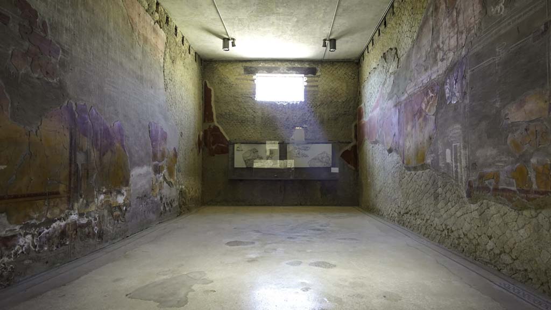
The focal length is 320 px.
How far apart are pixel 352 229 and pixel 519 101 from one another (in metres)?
2.69

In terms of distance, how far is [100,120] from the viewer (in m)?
3.36

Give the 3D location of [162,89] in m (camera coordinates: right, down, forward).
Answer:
(-1.80, -1.04, 5.10)

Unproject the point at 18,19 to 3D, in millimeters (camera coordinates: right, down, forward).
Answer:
(-1898, -1001, 2359)

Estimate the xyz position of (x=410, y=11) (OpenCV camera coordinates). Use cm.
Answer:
(182, -194, 432)

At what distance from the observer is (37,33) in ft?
8.32

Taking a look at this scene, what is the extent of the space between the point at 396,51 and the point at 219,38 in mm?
3361

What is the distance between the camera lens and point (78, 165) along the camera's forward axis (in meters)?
3.04

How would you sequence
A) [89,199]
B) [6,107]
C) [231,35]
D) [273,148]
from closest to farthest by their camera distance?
[6,107] < [89,199] < [231,35] < [273,148]

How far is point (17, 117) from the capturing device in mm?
2344

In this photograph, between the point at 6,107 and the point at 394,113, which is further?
the point at 394,113

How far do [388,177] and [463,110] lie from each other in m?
2.47

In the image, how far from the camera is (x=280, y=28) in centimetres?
584

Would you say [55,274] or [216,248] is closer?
[55,274]

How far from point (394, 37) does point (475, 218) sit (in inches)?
125

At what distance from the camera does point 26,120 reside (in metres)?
2.43

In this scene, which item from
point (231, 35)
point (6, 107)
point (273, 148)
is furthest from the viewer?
point (273, 148)

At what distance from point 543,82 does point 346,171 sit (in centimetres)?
556

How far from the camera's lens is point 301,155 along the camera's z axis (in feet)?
24.6

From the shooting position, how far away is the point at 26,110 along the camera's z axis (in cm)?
242

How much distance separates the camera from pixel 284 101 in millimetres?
7699

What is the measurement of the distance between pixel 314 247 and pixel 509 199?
5.82 ft

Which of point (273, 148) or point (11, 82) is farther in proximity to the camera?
point (273, 148)
